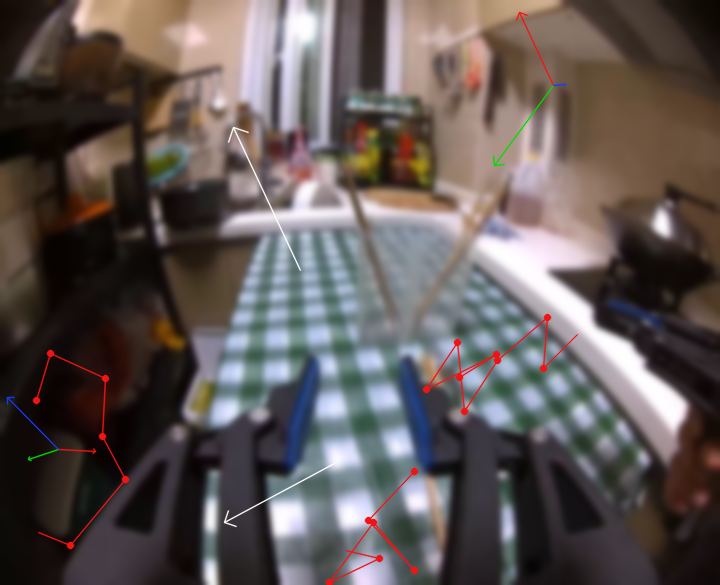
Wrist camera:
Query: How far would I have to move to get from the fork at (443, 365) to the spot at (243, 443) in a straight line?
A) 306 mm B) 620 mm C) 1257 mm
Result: A)
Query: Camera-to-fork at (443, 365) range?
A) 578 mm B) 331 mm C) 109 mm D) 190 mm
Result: B)
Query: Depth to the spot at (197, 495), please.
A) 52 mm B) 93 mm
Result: A)
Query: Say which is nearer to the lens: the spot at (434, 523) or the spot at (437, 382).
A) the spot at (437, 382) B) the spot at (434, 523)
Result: B)
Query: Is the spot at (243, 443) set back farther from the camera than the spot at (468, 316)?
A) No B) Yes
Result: A)
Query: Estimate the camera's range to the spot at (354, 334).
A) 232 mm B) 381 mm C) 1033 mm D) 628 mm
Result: B)
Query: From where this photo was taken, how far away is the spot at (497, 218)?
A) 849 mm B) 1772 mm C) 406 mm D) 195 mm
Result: A)
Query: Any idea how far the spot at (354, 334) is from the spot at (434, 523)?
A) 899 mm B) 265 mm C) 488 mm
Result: B)
